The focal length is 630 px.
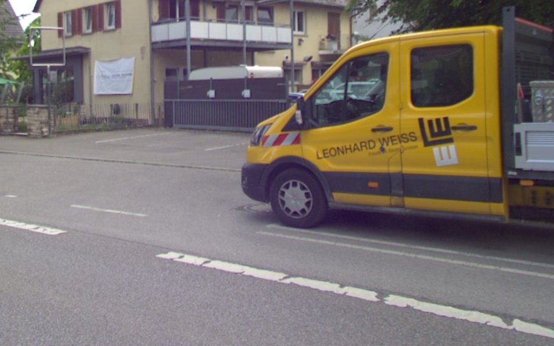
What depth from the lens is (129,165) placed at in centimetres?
1498

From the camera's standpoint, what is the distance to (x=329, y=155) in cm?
727

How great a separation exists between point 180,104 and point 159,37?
4404 mm

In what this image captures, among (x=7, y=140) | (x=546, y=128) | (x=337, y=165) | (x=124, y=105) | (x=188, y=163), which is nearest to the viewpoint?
(x=546, y=128)

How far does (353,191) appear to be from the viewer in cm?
717

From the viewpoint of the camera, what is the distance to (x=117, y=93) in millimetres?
29443

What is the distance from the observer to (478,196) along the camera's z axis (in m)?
6.54

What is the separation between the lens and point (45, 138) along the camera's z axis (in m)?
21.4

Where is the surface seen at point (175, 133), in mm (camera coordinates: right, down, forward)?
(-3723, -1349, 22830)

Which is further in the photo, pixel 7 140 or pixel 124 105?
pixel 124 105

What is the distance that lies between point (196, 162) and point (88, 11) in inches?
763

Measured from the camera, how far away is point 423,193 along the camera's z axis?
6.76m

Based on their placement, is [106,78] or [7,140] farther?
[106,78]

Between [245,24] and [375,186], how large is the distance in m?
23.3

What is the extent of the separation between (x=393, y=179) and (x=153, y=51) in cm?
2268

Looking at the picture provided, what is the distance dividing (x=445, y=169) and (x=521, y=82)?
3.48ft

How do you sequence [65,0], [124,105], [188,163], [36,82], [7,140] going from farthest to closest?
[36,82]
[65,0]
[124,105]
[7,140]
[188,163]

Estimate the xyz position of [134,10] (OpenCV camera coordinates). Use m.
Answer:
(-6.51, -7.27, 28.04)

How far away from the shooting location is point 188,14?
96.9 feet

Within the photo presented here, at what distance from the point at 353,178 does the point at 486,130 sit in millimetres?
1441

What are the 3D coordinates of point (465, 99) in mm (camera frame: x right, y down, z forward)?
(1802, -716, 6565)

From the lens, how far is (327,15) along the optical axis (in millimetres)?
37422

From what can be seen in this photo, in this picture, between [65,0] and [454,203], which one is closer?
[454,203]
